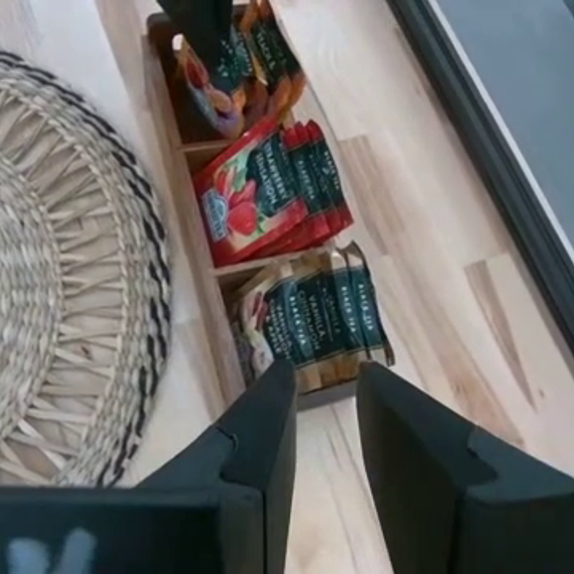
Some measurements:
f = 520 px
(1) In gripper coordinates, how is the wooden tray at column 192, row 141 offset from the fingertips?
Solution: 6.3cm to the left, 3.1cm up, 23.2cm forward
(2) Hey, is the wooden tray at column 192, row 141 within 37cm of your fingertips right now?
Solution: yes
